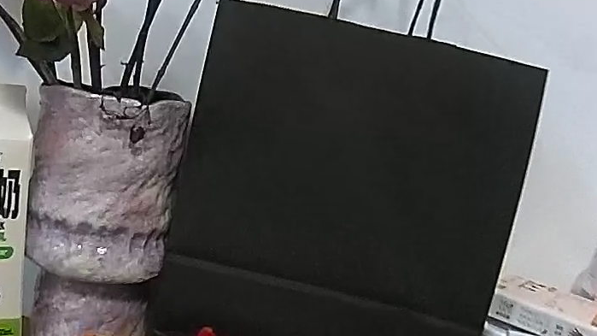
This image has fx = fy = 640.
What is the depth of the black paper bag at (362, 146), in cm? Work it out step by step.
True size ≈ 24.6 cm
Edges: (195, 107), (524, 185)
Apparent size = √((524 − 195)² + (185 − 107)²) = 338 px
Depth = focal length × true size / apparent size = 640 × 24.6 / 338 = 46.6 cm
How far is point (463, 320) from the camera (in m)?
0.452
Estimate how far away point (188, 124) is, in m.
0.495
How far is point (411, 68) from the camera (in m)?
0.426
